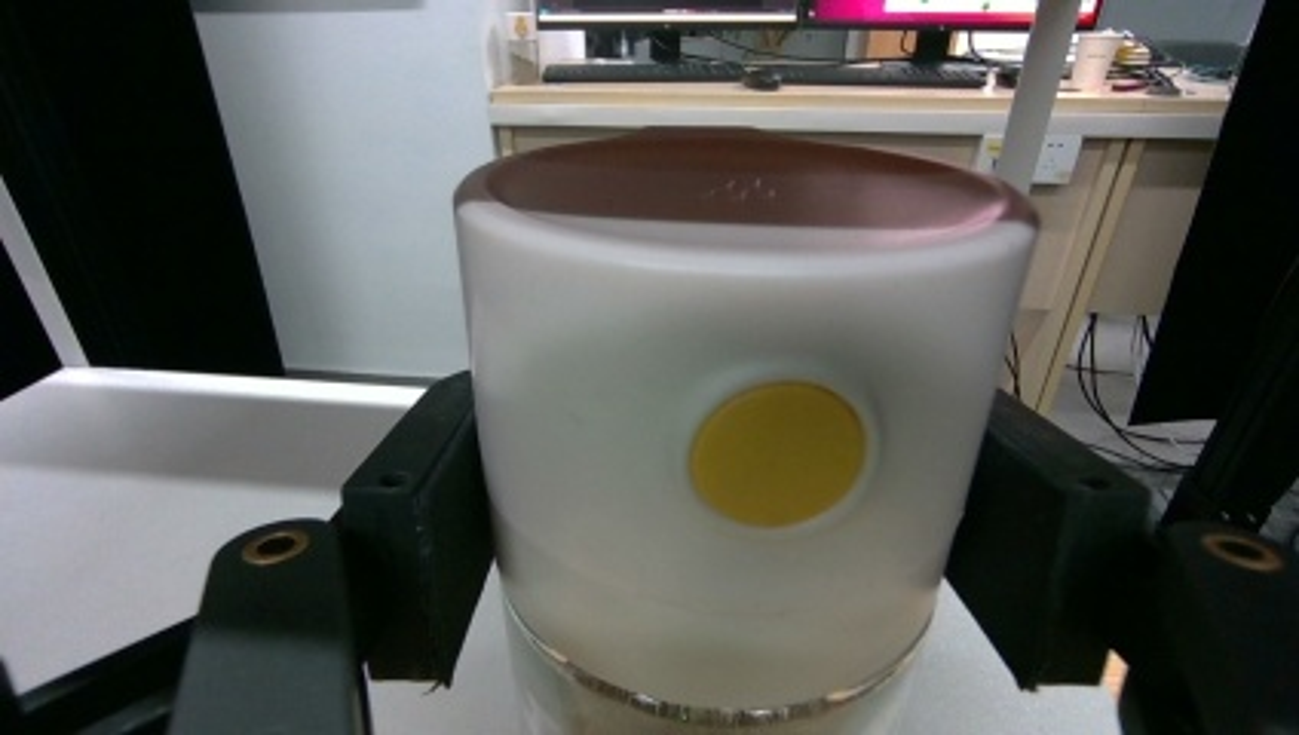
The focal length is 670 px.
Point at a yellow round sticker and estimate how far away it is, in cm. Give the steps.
Location: (776, 454)
Edges: (687, 453), (865, 453)
Apparent size = 865 − 687 = 178 px
Physical size ≈ 1.6 cm
Depth = focal length × physical size ÷ apparent size = 670 × 1.6 ÷ 178 = 6.0 cm
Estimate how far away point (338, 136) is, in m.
1.401
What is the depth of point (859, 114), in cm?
122.4
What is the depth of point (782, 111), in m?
1.242
